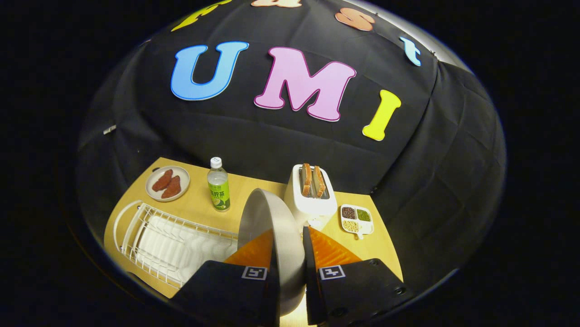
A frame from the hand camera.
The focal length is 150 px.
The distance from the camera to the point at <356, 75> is 17.1 in.
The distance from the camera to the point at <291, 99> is 19.0 in.
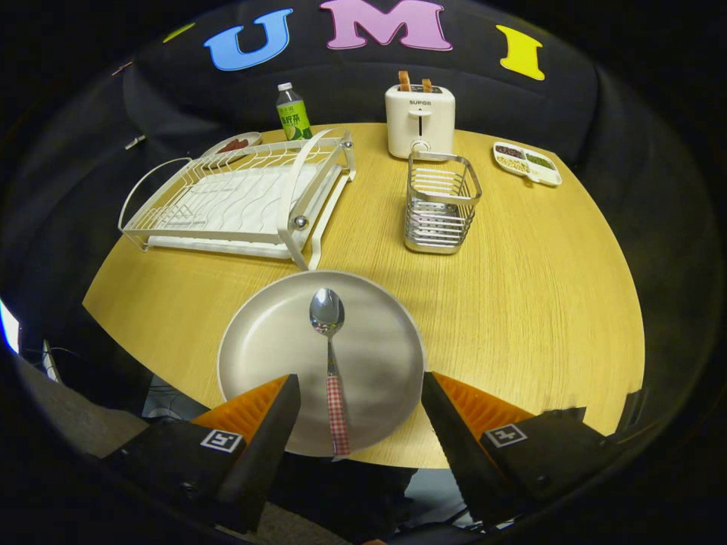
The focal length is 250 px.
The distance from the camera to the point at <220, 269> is 12.0 in.
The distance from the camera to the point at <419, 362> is 7.0 in.
